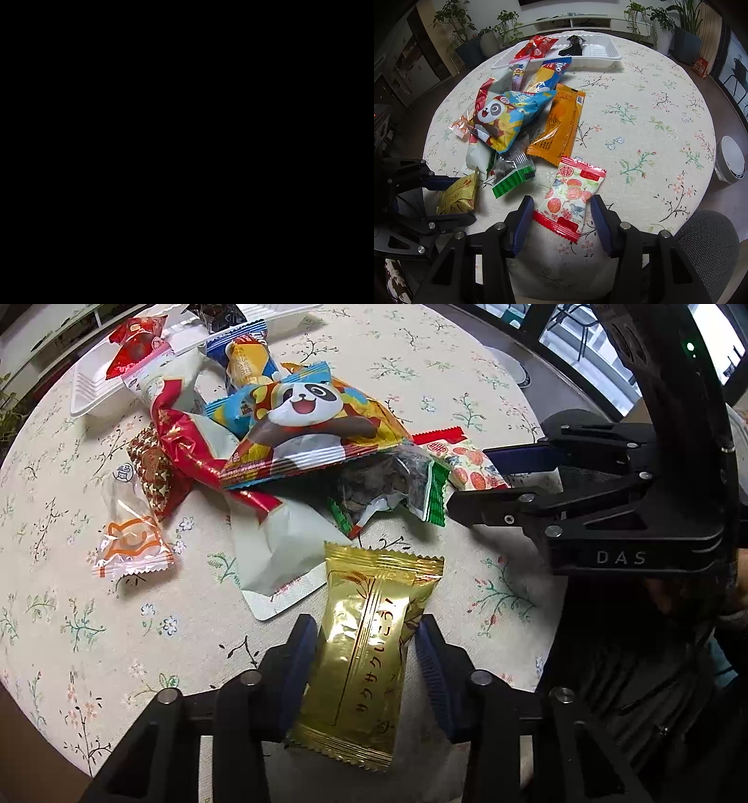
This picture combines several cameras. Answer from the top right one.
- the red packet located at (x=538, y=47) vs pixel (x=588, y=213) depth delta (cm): 12.1
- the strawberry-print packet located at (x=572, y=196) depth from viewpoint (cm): 11.3
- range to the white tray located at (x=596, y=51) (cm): 25.5
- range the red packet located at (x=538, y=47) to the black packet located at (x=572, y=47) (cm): 8.0
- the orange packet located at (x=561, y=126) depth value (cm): 14.0
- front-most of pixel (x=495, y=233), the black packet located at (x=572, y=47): pixel (x=495, y=233)
